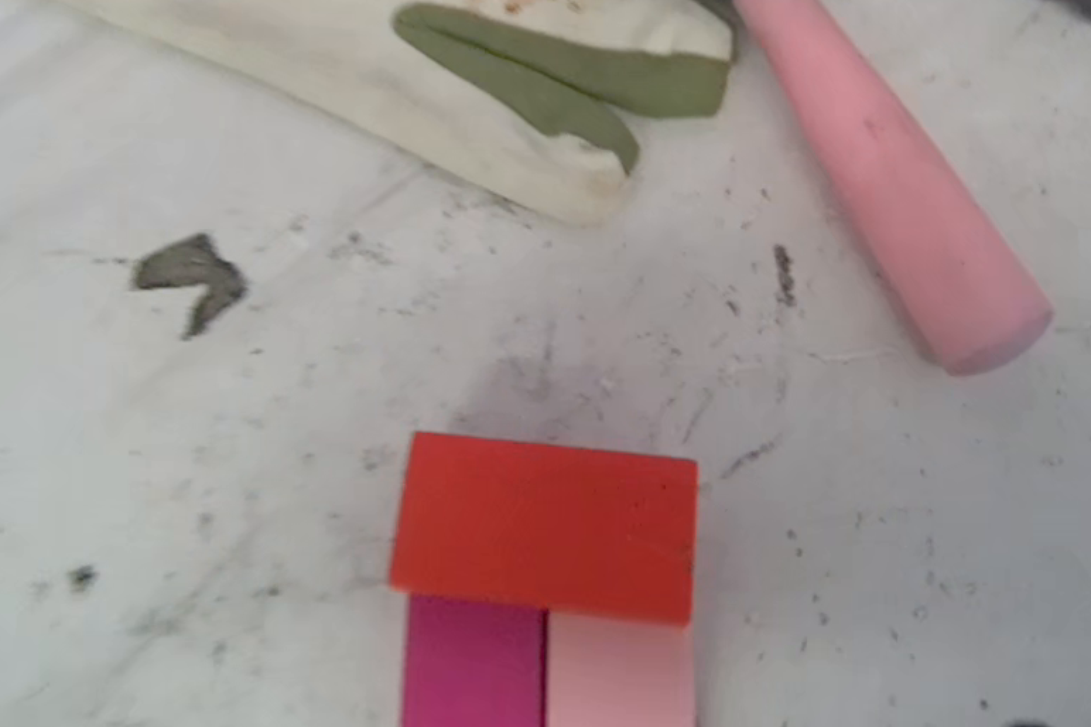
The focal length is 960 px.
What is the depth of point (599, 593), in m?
0.184
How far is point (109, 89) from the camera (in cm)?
28.4
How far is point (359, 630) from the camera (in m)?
0.215
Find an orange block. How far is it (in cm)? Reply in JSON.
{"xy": [530, 525], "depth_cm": 19.1}
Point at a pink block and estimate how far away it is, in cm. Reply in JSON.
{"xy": [474, 648], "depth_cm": 19.7}
